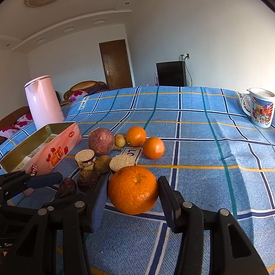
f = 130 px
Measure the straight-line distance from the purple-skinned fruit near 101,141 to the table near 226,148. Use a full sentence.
The straight-line distance between the purple-skinned fruit near 101,141 and the table near 226,148 is 0.7 feet.
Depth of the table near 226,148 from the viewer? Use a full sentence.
From where the picture was taken, the table near 226,148 is about 0.6 feet away.
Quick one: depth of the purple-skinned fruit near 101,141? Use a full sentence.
The scene depth at the purple-skinned fruit near 101,141 is 0.7 feet.
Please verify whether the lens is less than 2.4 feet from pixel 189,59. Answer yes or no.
no
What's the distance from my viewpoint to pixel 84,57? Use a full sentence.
Relative to the camera, pixel 84,57 sits at a depth of 11.1 feet.
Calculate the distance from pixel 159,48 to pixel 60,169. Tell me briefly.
Straight-line distance, pixel 159,48 to pixel 60,169: 8.3 feet.
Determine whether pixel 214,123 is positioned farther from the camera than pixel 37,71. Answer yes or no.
no
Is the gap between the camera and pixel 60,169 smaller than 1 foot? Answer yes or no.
yes
